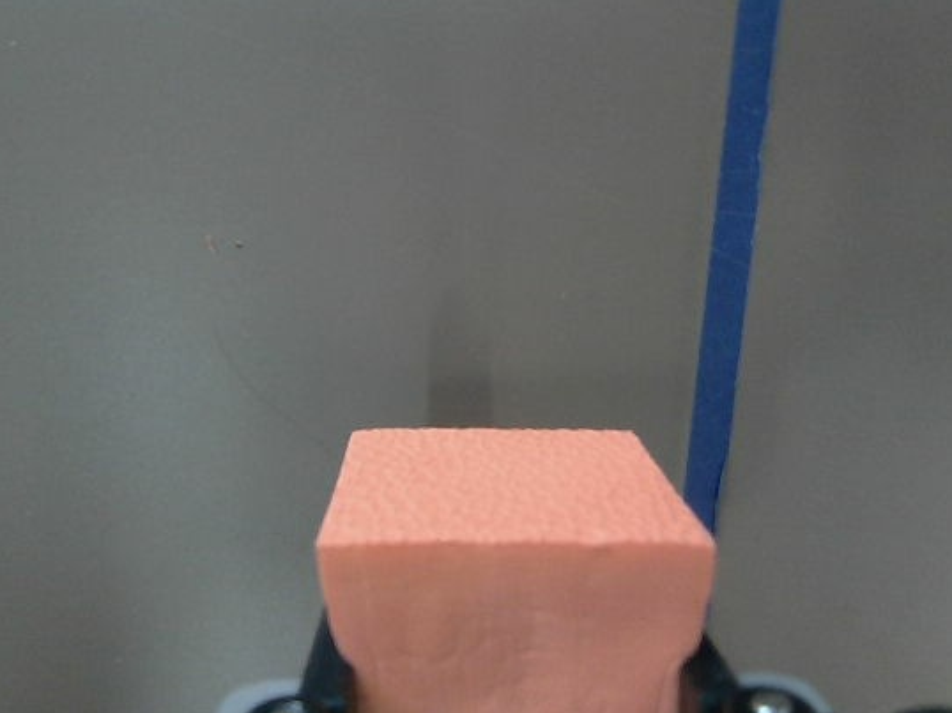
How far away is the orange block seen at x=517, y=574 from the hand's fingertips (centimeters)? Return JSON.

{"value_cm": 4.4}

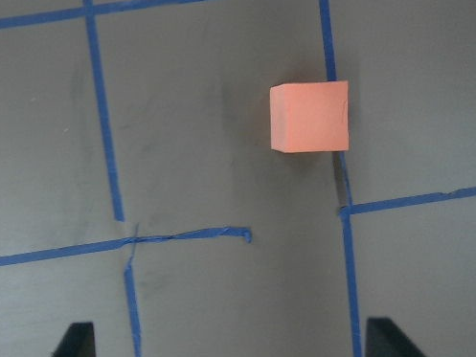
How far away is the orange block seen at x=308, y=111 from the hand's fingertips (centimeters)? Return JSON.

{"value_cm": 28.7}

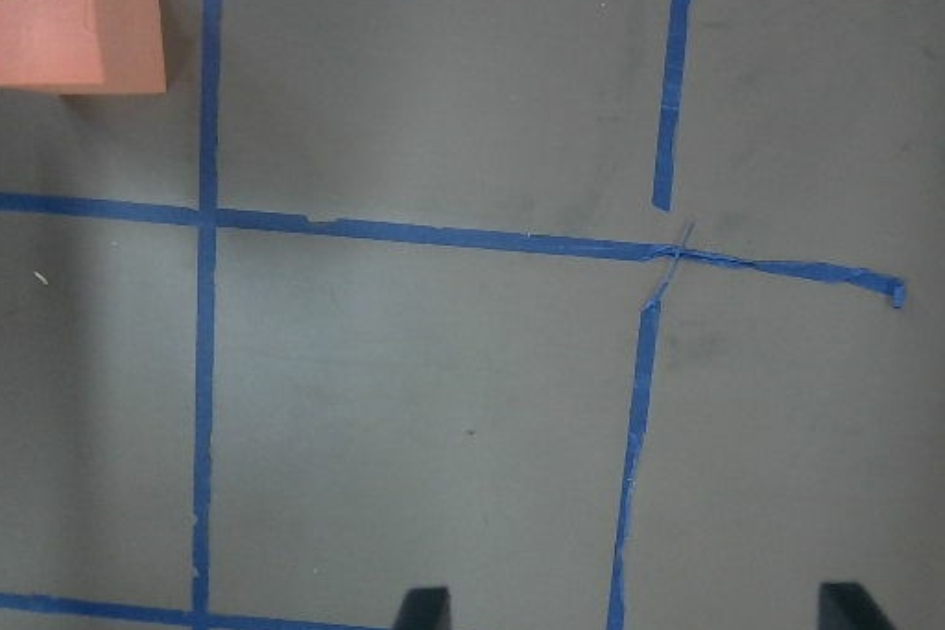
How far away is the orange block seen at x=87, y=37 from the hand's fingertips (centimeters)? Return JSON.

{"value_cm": 38.1}

